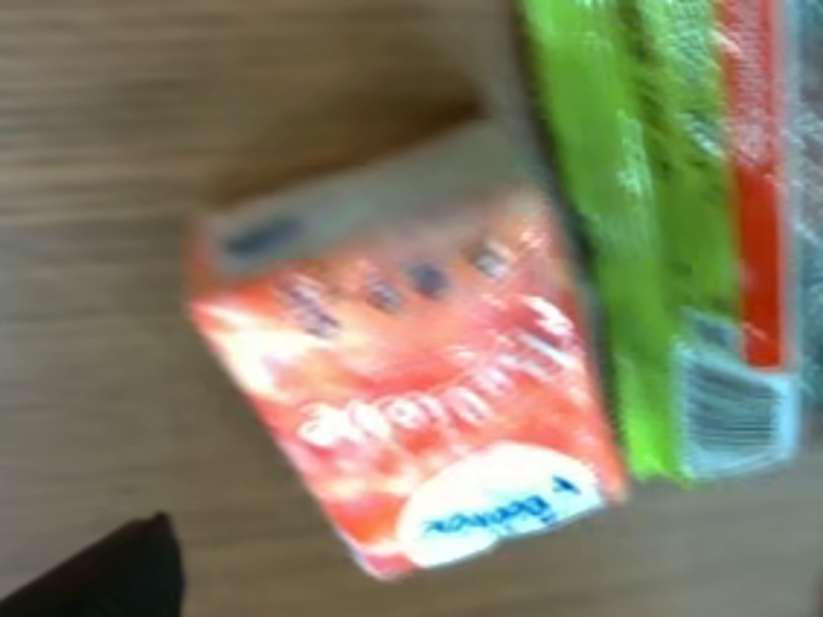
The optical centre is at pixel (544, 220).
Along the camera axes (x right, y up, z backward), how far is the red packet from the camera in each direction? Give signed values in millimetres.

(-24, -9, -141)

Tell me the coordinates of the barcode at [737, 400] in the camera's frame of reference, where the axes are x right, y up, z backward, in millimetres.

(37, -34, -179)

